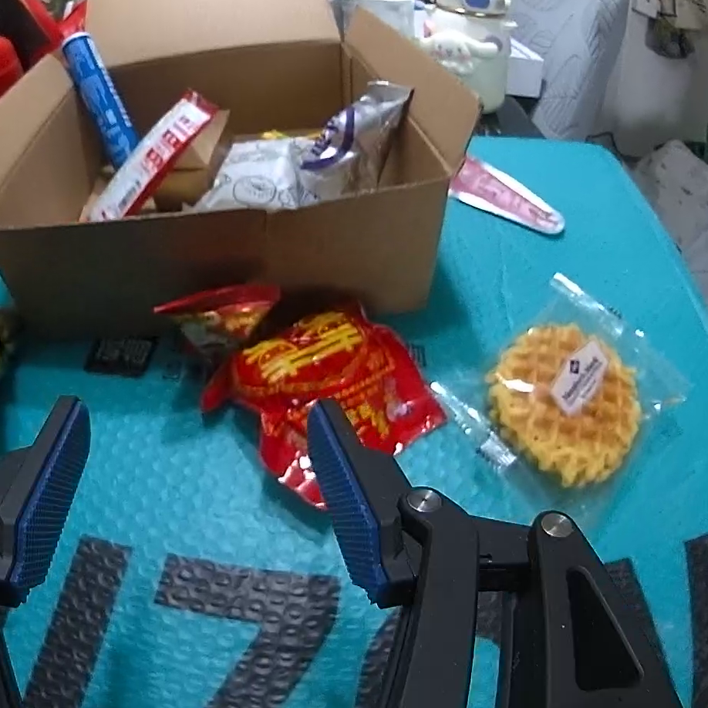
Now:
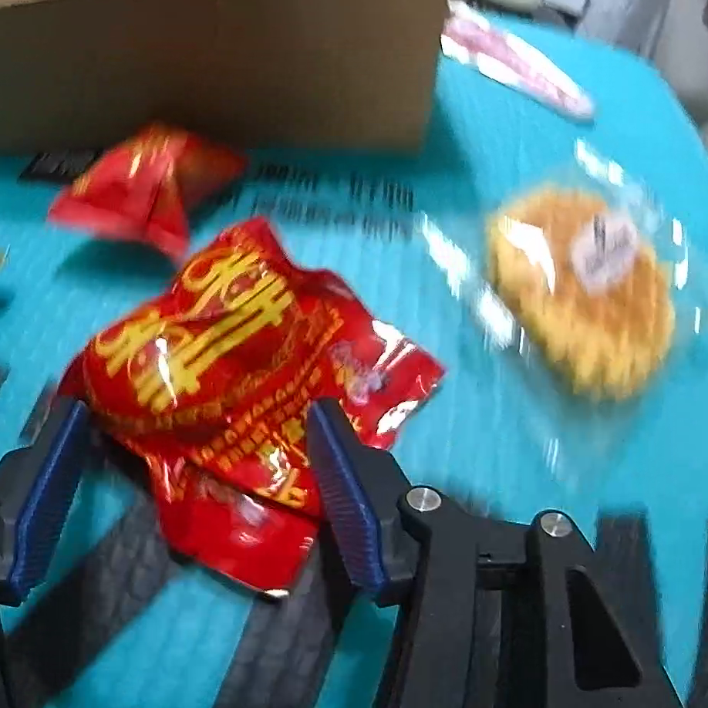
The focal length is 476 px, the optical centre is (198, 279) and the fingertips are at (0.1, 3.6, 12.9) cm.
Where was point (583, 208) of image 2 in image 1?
[560, 345]
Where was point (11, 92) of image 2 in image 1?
[69, 293]
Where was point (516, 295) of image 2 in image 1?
[513, 434]
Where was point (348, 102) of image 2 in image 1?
[367, 282]
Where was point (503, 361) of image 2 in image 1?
[508, 479]
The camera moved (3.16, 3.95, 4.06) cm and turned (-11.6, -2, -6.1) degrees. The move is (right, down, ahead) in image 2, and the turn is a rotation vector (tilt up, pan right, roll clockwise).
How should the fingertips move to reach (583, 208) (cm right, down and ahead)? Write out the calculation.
Same point in image 1: (560, 345)
Lens distortion: too large to triangulate
Depth by eye ≈ 13.0 cm
Right of the camera ≈ 14.1 cm
Down from the camera ≈ -2.6 cm
Offset = (right, down, depth) - fingertips = (14.1, -2.6, 13.0) - (0.1, 3.6, 12.9) = (14.0, -6.2, 0.1) cm
Would the fingertips close on that exact spot? no
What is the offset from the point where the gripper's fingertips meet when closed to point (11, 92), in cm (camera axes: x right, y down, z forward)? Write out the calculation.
Same point in image 1: (69, 293)
Lens distortion: too large to triangulate
Depth by eye ≈ 19.9 cm
Right of the camera ≈ -8.7 cm
Down from the camera ≈ -8.8 cm
Offset = (right, down, depth) - fingertips = (-8.7, -8.8, 19.9) - (0.1, 3.6, 12.9) = (-8.8, -12.4, 7.0) cm
Would the fingertips close on that exact spot? no
